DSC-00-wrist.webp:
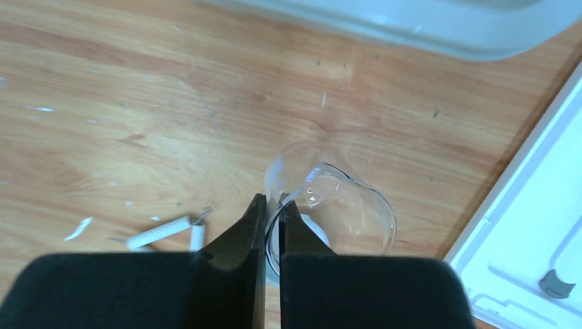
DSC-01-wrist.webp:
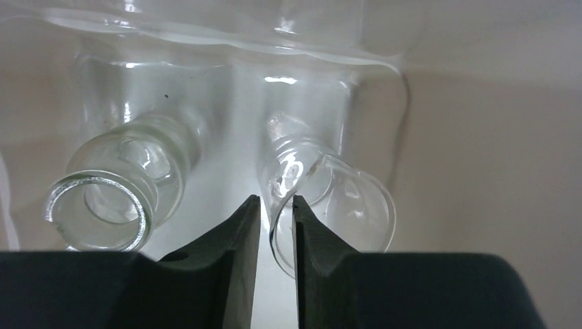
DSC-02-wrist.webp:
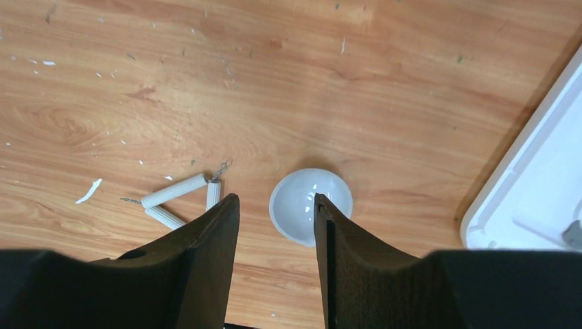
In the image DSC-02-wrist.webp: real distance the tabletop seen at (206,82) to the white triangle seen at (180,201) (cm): 10.3
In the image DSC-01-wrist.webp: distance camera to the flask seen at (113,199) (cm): 10.6
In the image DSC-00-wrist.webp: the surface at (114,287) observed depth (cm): 3.2
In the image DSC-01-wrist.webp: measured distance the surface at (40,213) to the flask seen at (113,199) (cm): 10.5
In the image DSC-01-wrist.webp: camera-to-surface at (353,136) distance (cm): 18.0
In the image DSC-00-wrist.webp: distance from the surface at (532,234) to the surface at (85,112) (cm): 39.4
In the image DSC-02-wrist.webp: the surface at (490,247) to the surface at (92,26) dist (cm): 37.1
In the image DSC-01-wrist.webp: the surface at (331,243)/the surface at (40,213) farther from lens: surface at (40,213)
